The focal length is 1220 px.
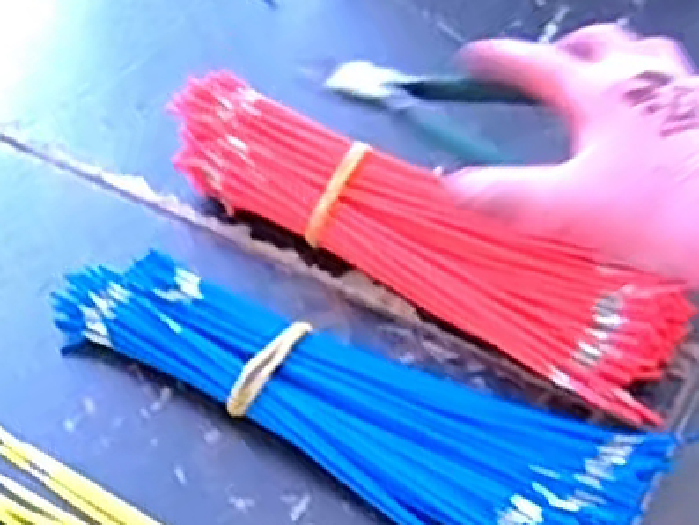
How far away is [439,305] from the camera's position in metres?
0.535

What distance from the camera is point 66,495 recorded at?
1.567ft

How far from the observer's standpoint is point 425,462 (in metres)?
0.477

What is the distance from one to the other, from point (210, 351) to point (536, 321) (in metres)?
0.140

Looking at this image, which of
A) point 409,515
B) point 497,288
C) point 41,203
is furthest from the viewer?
point 41,203

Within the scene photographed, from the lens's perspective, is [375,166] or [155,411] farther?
[375,166]

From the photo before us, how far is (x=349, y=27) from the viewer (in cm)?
69.8

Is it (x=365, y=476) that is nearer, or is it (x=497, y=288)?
(x=365, y=476)

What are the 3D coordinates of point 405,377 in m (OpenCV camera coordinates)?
(0.023, 0.048, 0.507)

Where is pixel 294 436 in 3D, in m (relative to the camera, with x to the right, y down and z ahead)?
(-0.022, 0.070, 0.487)

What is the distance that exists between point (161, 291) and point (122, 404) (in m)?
0.050

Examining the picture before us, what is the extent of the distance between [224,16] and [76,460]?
30.4cm

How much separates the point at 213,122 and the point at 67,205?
8.2cm

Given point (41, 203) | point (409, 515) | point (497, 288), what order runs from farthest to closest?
point (41, 203)
point (497, 288)
point (409, 515)

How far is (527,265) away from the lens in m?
0.533

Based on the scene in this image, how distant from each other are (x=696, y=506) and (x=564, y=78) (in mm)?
776

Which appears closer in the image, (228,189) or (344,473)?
(344,473)

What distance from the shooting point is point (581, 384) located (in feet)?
1.671

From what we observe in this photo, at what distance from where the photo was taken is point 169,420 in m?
0.505

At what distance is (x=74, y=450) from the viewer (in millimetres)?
493

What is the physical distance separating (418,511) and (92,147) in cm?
25.9

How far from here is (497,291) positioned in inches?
20.92

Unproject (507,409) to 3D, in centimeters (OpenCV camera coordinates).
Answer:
(6.4, 6.0, 49.4)
